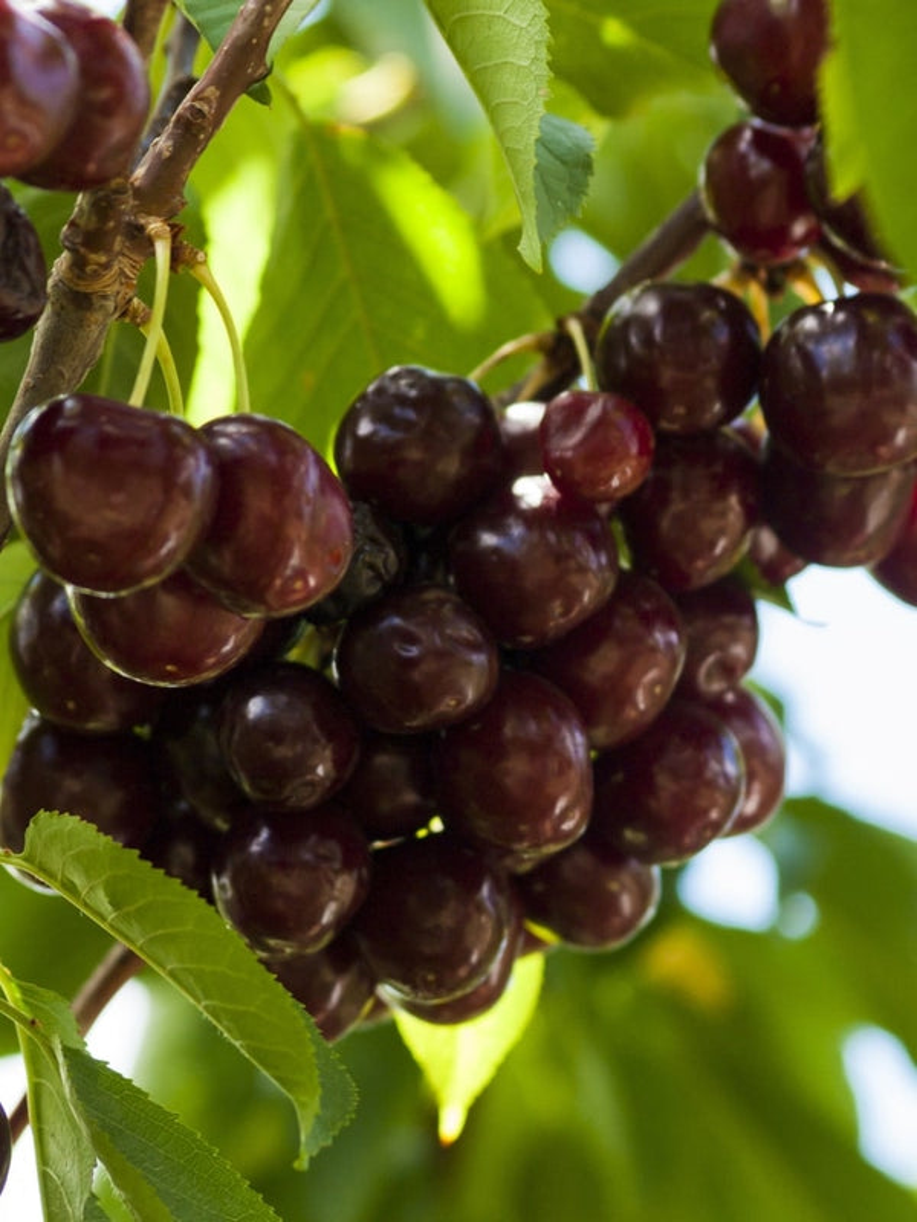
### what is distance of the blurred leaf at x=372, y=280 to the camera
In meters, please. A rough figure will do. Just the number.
0.37

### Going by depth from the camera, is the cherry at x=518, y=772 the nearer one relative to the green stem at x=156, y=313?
No

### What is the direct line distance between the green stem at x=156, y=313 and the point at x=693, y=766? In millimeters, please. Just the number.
99

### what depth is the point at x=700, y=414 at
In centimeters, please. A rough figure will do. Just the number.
31

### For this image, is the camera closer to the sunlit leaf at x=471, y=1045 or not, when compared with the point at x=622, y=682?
No

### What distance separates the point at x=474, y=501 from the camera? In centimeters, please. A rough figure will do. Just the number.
31

